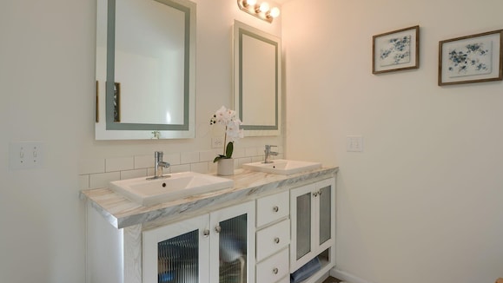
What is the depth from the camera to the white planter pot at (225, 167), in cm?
161.2
